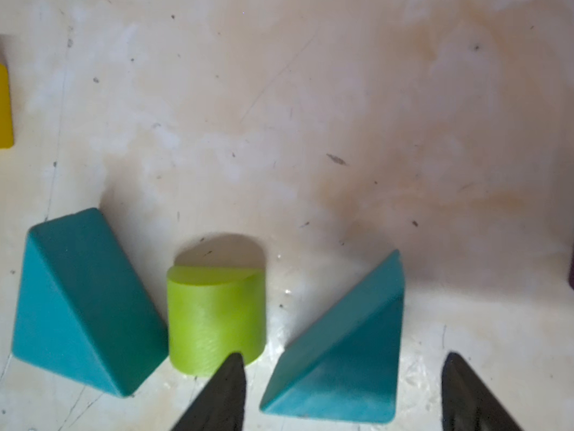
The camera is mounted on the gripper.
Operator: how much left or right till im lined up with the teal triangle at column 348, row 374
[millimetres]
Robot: 3 mm to the right
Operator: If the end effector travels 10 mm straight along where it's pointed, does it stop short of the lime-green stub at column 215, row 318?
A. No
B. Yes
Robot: B
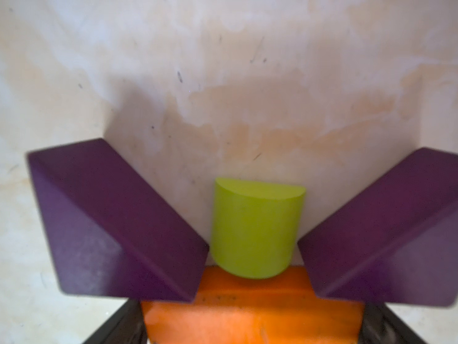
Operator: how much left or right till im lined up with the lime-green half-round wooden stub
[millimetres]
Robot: 3 mm to the right
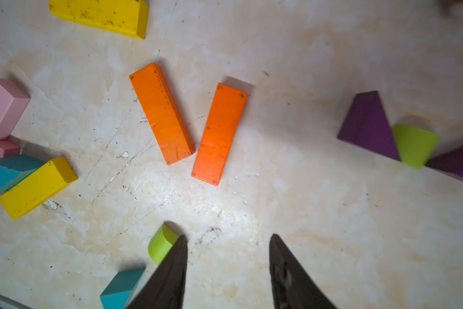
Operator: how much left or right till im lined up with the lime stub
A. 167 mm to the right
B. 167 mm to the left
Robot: A
